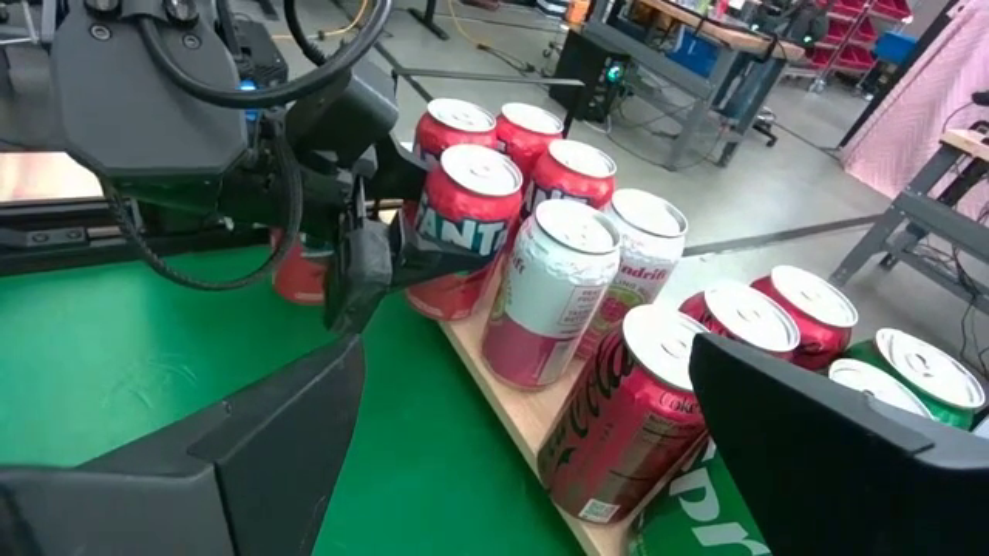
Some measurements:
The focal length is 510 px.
To bring the red can at (822, 311) toward the silver-and-red can at (626, 430), should the gripper drag it rightward in the image?
A. no
B. yes
Answer: A. no
Imagine looking back at the camera from the far side of the scene. Would the silver-and-red can at (626, 430) be on your left or right compared to the red can at (822, 311)?
A. right
B. left
Answer: A. right
